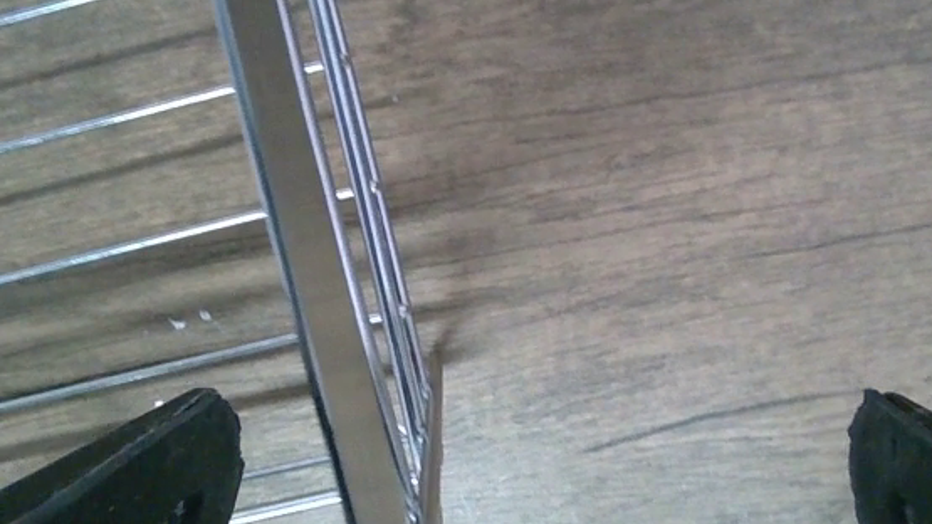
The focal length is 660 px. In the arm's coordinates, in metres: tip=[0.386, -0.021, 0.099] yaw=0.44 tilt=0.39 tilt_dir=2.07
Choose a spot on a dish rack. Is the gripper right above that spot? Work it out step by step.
Dish rack: at (378, 417)
Going straight down, the gripper lands at: (551, 307)
Error right in the picture ≈ -0.017 m
Error up in the picture ≈ 0.013 m (measured in the arm's xy plane; from this camera angle, the point appears below the landing spot)
Picture right, in the arm's axes = (cos(yaw), sin(yaw)) = (cos(0.44), sin(0.44)) = (0.905, 0.426)
Picture up, in the arm's axes = (-sin(yaw), cos(yaw)) = (-0.426, 0.905)
Move = error right × picture right + error up × picture up = -0.017 × (0.905, 0.426) + 0.013 × (-0.426, 0.905) = (-0.021, 0.005) m
Target = tip + move = (0.386, -0.021) + (-0.021, 0.005) = (0.365, -0.016) m
Length of the move = √((-0.021)² + 0.005²) = 0.022 m
Lined up (within 0.02 m)? 0.022 ≥ 0.02, so no
